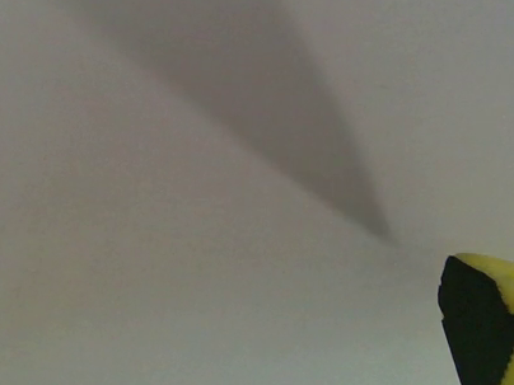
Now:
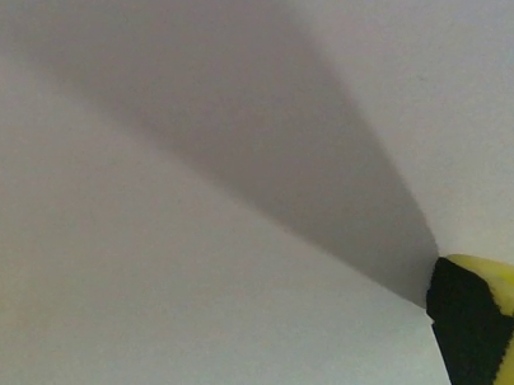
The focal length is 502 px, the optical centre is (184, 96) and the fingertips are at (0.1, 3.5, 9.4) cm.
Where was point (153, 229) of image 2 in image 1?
[141, 207]
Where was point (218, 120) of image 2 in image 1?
[203, 109]
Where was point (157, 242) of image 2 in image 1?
[144, 219]
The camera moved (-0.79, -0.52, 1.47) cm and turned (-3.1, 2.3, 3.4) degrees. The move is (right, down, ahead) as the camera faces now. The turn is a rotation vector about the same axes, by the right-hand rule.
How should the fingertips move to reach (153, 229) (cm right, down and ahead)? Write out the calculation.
Match in image 1: (141, 207)
Lens distortion: small
Without the rotation = (141, 207) rotated by (3.1, -2.3, -3.4) degrees = (127, 182)
Disparity in y = 182 - 229 = -47 px
Pixels from centre = 182 - 96 = 86 px
Depth = (focal length × move down - pixels from centre × move ahead) / disparity = (502 × (-0.52) - 86 × 1.47) / (-47) = (-261.04 - 126.42) / (-47) = -387.46 / (-47) = 8.2 cm
Right of the camera = (x - centre x) × depth / focal length = (153 - 184) × 8.2 / 502 = -0.5 cm
Down from the camera = (y - centre y) × depth / focal length = (229 - 96) × 8.2 / 502 = 2.2 cm
From the fingertips = (right, down, depth) - fingertips = (-0.5, 2.2, 8.2) - (0.1, 3.5, 9.4) = (-0.6, -1.3, -1.2) cm
Between the fingers? maybe
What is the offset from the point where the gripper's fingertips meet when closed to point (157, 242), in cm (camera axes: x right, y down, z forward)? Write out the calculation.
Match in image 1: (144, 219)
Lens distortion: small
Without the rotation = (144, 219) rotated by (3.1, -2.3, -3.4) degrees = (131, 194)
Disparity in y = 194 - 242 = -48 px
Pixels from centre = 194 - 96 = 98 px
Depth = (focal length × move down - pixels from centre × move ahead) / disparity = (502 × (-0.52) - 98 × 1.47) / (-48) = (-261.04 - 144.06) / (-48) = -405.1 / (-48) = 8.4 cm
Right of the camera = (x - centre x) × depth / focal length = (157 - 184) × 8.4 / 502 = -0.5 cm
Down from the camera = (y - centre y) × depth / focal length = (242 - 96) × 8.4 / 502 = 2.4 cm
From the fingertips = (right, down, depth) - fingertips = (-0.5, 2.4, 8.4) - (0.1, 3.5, 9.4) = (-0.6, -1.1, -1.0) cm
Between the fingers? maybe
